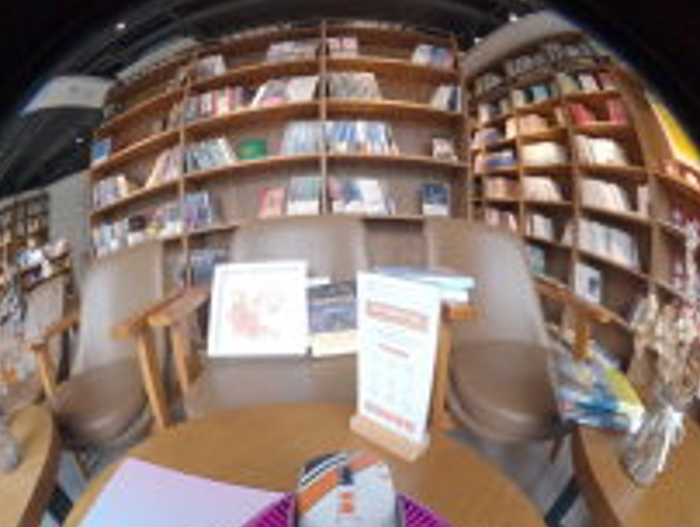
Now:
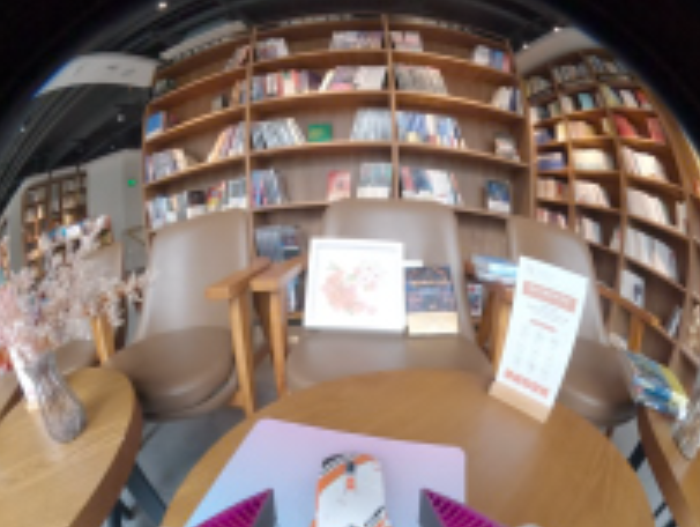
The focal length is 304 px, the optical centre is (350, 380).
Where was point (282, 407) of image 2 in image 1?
[148, 446]
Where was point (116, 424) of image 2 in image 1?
[38, 460]
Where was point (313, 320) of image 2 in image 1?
[218, 349]
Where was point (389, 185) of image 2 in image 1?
[318, 198]
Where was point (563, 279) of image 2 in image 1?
[408, 293]
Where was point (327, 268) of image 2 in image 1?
[232, 294]
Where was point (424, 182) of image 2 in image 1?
[355, 191]
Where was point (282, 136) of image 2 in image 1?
[214, 157]
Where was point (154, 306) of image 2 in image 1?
[87, 340]
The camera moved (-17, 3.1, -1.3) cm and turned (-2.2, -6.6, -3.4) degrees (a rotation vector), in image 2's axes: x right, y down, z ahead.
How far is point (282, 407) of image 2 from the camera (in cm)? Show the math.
Same point in image 1: (148, 446)
Lens distortion: too large to triangulate
Depth ≈ 41.7 cm
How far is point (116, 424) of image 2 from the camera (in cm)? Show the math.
Same point in image 1: (38, 460)
Lens distortion: too large to triangulate
Depth ≈ 36.5 cm
